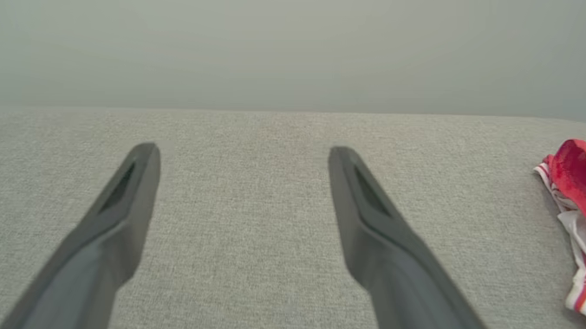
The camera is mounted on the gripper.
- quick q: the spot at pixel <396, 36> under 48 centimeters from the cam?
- No.
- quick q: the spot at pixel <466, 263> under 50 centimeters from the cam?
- Yes.
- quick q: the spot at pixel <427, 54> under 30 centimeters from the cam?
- No.
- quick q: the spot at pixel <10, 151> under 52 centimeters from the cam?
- Yes.
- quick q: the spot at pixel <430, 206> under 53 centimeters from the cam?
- Yes.
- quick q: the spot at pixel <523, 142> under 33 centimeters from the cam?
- No.
